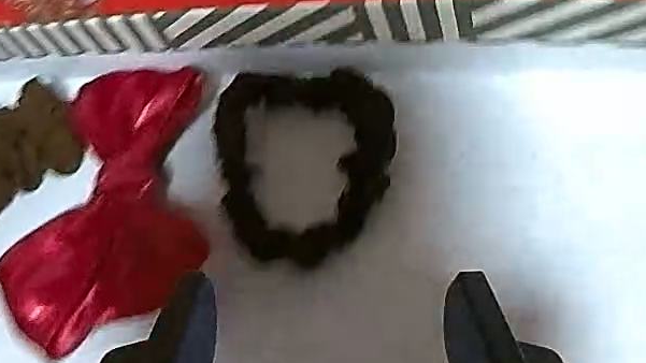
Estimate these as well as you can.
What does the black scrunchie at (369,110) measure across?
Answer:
Around 2.1 inches, I'd say.
